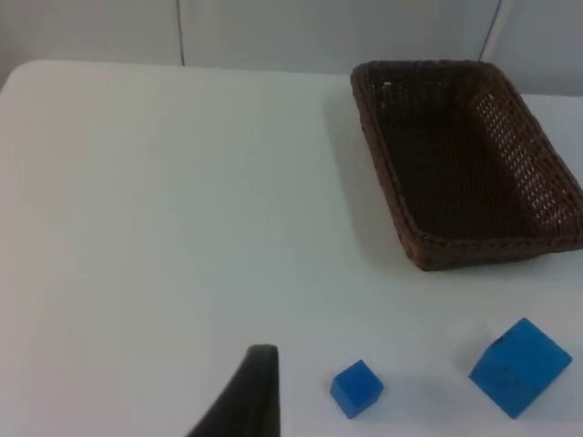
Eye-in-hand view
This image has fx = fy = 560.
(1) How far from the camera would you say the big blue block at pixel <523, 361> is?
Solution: 43.7 cm
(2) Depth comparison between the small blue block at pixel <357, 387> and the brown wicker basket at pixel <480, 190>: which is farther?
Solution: the brown wicker basket
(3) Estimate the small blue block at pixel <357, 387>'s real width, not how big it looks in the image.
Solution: 3.8 cm
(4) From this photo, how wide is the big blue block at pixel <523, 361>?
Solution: 6.8 cm
